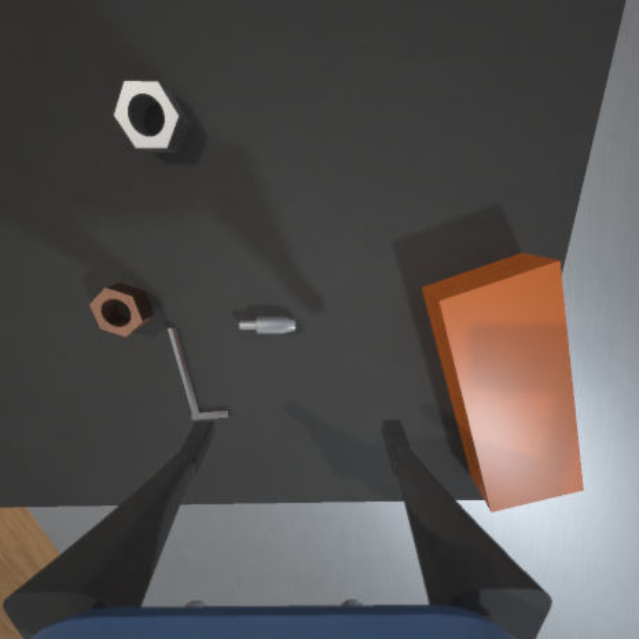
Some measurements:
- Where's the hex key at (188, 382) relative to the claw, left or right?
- Going by the photo, left.
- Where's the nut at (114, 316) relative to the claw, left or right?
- Going by the photo, left.
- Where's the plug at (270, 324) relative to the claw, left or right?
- Going by the photo, left.
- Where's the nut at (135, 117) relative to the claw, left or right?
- Going by the photo, left.
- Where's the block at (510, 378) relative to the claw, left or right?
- Going by the photo, right.
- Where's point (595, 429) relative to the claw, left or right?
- Going by the photo, right.
